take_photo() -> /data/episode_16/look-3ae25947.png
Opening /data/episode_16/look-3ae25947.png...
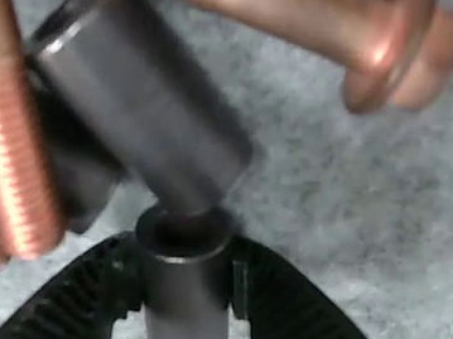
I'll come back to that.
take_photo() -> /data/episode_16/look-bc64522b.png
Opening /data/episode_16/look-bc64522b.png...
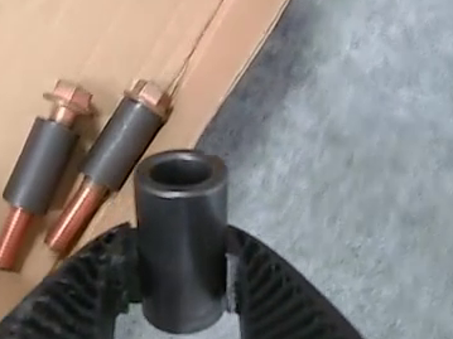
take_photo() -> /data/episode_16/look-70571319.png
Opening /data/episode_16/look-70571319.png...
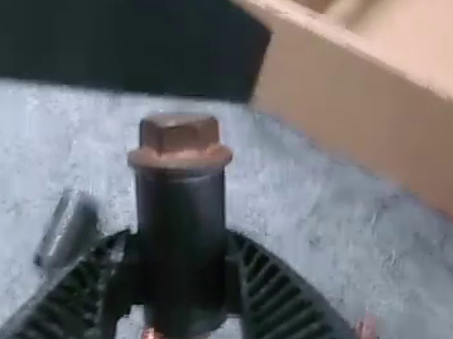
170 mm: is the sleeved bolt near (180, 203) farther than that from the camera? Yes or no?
No.
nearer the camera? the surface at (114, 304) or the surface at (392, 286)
surface at (114, 304)
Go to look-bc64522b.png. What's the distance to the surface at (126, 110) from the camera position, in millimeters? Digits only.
215
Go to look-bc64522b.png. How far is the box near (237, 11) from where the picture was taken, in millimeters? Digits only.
222
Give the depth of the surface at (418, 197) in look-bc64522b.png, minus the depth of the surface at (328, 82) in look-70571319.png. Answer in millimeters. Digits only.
40
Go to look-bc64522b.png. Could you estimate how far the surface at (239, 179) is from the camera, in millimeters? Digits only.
249
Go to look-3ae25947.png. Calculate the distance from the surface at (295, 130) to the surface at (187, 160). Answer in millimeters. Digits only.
25
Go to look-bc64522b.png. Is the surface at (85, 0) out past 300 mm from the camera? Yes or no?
No.
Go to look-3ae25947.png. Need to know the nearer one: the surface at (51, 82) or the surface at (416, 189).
surface at (51, 82)
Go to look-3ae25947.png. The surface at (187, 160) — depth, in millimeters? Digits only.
86
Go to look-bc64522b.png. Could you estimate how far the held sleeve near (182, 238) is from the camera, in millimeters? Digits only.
119
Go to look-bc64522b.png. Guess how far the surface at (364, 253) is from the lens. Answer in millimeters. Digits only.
267
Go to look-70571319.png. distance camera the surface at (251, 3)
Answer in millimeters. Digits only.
233
